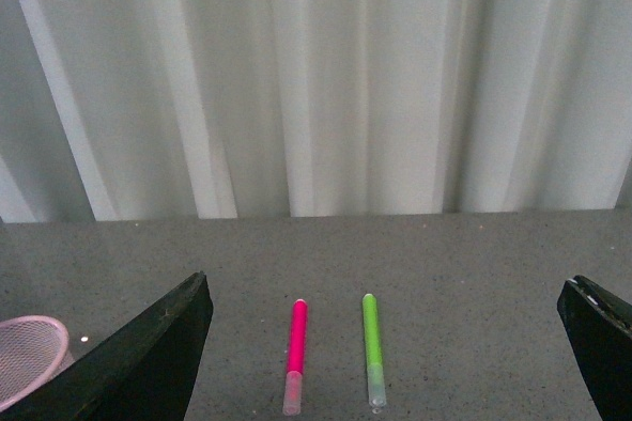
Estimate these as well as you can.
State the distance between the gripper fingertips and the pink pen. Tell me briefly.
The pink pen is 35.4 centimetres away.
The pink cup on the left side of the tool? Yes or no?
yes
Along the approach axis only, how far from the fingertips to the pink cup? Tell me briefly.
It's 15.4 centimetres.
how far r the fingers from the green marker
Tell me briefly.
roughly 35.2 centimetres
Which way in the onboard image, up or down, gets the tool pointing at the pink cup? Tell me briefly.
Down in the wrist-cam view.
